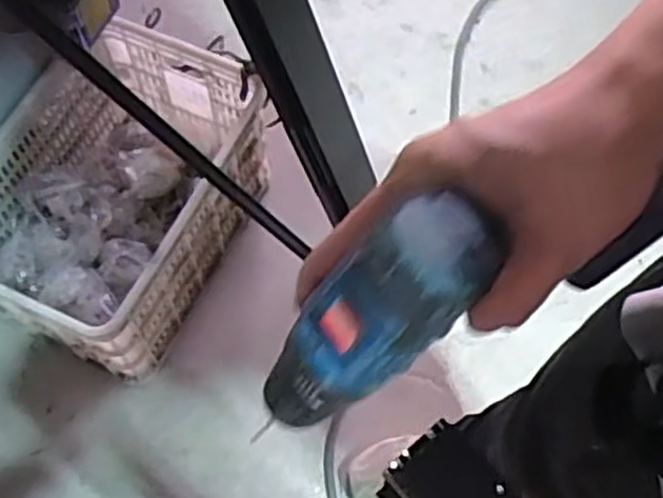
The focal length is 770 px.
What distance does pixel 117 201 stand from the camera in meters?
1.455

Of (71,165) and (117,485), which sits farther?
(71,165)

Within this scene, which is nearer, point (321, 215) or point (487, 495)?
point (487, 495)

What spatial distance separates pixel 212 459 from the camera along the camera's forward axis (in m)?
1.312

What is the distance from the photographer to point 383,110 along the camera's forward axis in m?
1.598

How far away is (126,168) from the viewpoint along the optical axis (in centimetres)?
144.1

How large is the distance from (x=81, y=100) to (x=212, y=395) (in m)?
0.601

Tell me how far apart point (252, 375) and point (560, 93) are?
3.764 ft

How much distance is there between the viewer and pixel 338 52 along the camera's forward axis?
1.693m

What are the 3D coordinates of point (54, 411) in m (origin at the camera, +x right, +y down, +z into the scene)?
(-0.500, 0.292, 1.357)

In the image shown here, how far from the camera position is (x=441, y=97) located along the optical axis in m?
1.643

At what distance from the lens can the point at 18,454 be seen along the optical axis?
1325mm

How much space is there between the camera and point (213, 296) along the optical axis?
142.9 centimetres

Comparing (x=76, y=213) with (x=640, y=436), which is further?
(x=76, y=213)

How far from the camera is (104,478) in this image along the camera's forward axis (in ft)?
4.225

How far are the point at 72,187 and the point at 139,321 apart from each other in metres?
0.320

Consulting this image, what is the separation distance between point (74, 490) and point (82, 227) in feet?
1.518

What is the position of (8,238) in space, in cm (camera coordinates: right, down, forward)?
(-56.7, -1.9, 132.7)

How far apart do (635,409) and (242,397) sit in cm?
102.0

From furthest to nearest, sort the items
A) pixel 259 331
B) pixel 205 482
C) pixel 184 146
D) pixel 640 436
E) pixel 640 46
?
pixel 259 331
pixel 205 482
pixel 184 146
pixel 640 436
pixel 640 46

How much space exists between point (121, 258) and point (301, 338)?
114.7 cm

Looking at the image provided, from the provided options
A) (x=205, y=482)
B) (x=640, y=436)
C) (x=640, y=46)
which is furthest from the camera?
(x=205, y=482)

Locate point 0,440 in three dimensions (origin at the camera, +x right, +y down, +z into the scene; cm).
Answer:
(-58.9, 34.1, 133.5)
